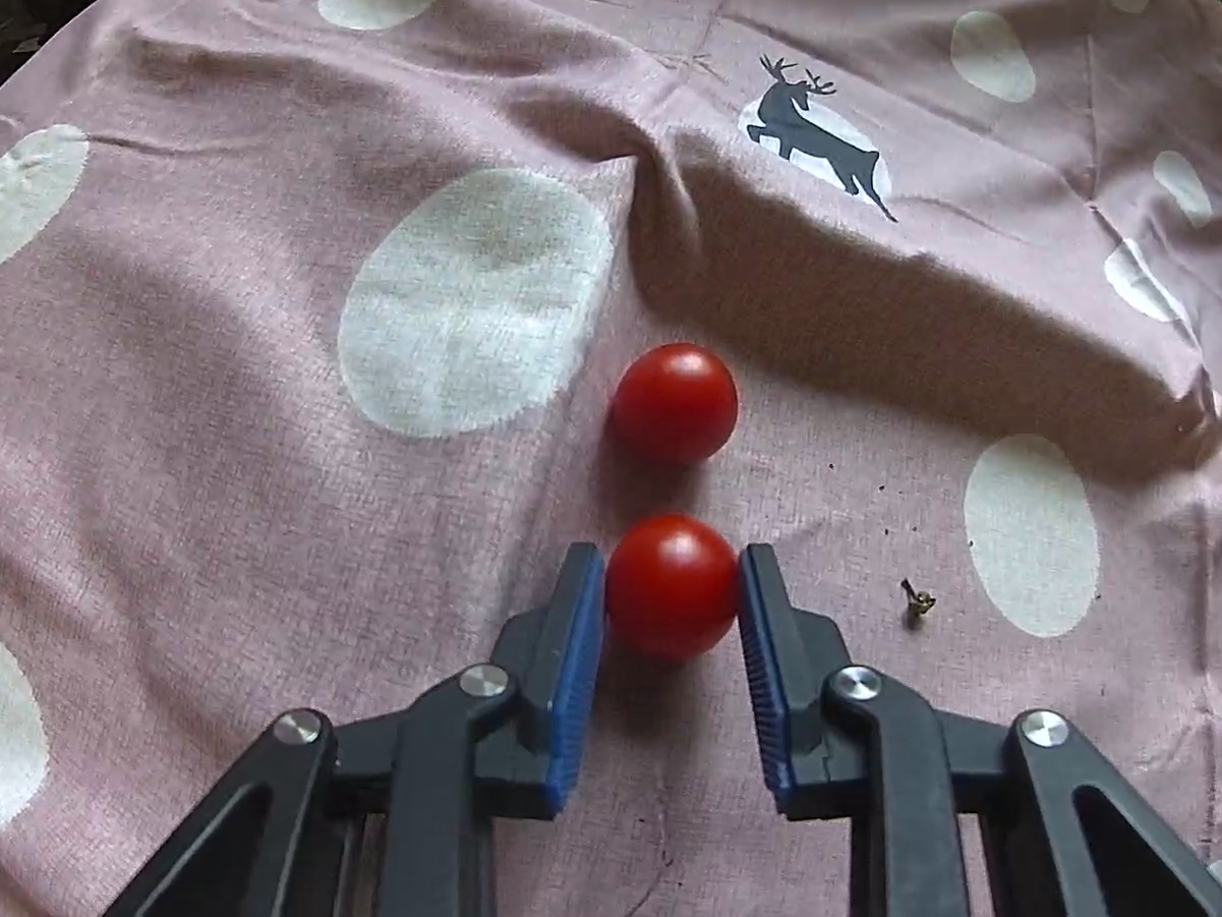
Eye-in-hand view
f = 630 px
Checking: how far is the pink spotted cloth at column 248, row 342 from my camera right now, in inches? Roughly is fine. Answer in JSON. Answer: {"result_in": 5}
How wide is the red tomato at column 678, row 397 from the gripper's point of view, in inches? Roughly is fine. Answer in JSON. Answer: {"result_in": 1}
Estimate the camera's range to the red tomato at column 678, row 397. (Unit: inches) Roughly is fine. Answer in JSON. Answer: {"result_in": 5}
